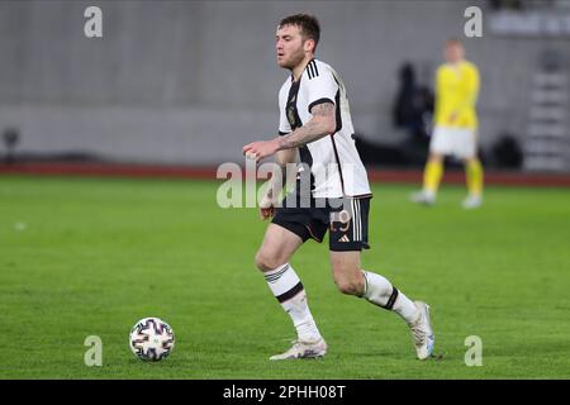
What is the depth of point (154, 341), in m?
18.547
